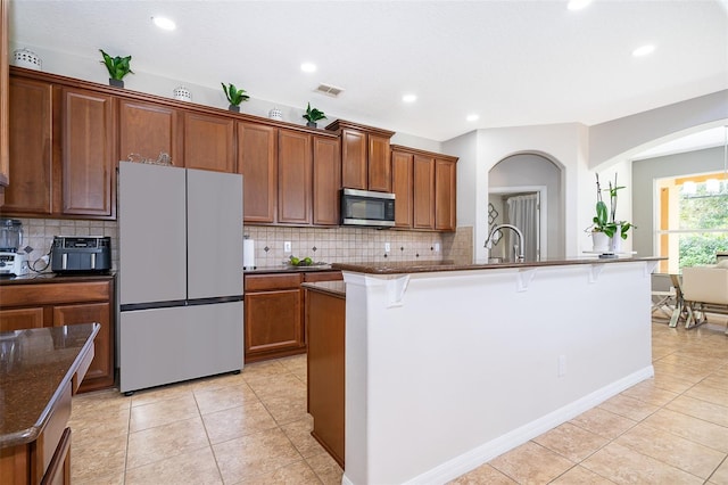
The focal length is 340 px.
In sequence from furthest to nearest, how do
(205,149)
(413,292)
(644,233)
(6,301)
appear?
(644,233), (205,149), (6,301), (413,292)

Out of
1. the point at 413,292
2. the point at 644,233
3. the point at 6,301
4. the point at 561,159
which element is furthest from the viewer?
the point at 644,233

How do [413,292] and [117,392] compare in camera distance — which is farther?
[117,392]

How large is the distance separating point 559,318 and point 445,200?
10.5 ft

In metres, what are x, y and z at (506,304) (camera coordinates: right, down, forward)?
(0.84, 0.36, 2.02)

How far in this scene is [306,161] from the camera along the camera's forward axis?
4000 millimetres

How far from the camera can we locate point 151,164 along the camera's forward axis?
2836 millimetres

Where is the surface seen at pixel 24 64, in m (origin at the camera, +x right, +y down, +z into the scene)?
(-2.68, -1.41, 2.71)

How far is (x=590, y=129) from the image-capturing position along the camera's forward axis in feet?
16.6

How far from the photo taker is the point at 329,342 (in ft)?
6.12

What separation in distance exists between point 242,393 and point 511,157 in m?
5.31

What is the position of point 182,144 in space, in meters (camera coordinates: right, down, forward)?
(-1.73, -0.94, 3.28)

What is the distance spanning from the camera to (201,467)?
6.06 ft

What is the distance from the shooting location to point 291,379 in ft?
10.0

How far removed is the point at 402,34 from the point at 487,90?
58.5 inches

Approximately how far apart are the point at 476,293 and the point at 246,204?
2.62 m

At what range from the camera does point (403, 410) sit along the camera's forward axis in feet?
5.28

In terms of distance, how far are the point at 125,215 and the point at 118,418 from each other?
1465 millimetres

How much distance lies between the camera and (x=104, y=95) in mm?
2936

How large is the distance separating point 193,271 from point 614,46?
4.14 meters

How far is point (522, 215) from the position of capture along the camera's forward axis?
645cm

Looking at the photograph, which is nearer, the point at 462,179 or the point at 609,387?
the point at 609,387

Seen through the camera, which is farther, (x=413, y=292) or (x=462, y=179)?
(x=462, y=179)
